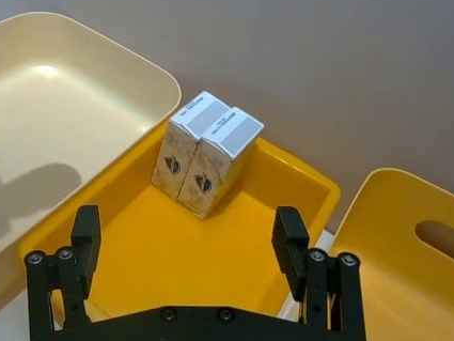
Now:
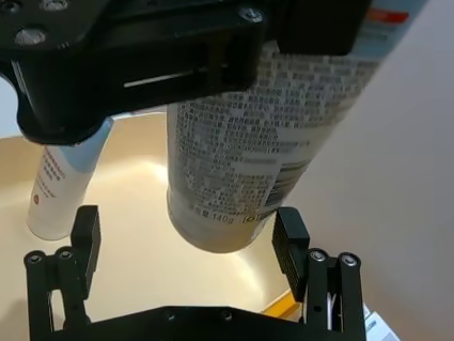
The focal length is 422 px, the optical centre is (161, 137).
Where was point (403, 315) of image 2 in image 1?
[264, 105]
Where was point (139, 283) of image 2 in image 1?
[46, 164]
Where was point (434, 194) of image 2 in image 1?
out of view
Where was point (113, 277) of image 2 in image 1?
[21, 166]
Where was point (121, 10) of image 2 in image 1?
out of view
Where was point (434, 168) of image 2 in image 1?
out of view
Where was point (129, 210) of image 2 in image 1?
[24, 110]
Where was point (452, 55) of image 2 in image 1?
out of view
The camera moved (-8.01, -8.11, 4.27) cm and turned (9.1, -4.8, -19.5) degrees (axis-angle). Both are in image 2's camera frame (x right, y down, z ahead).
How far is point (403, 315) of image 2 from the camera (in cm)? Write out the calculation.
Same point in image 1: (264, 105)
Lens distortion: small
With the camera's turn undone = (264, 105) rotated by (-9.1, 4.8, 19.5) degrees = (296, 215)
Shift in x = 296 - 403 = -107 px
Pixels from centre = 296 - 161 = 135 px
Depth = (focal length × move right - pixels from centre × move ahead) / shift = (422 × (-8.01) - 135 × 4.27) / (-107) = (-3380.22 - 576.45) / (-107) = -3956.67 / (-107) = 37.0 cm
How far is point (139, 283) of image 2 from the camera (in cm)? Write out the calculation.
Same point in image 1: (46, 164)
Lens distortion: small
With the camera's turn undone = (46, 164) rotated by (-9.1, 4.8, 19.5) degrees = (67, 196)
Shift in y = 196 - 283 = -87 px
Pixels from centre = 196 - 137 = 59 px
Depth = (focal length × move down - pixels from centre × move ahead) / shift = (422 × (-8.11) - 59 × 4.27) / (-87) = (-3422.42 - 251.93) / (-87) = -3674.35 / (-87) = 42.2 cm
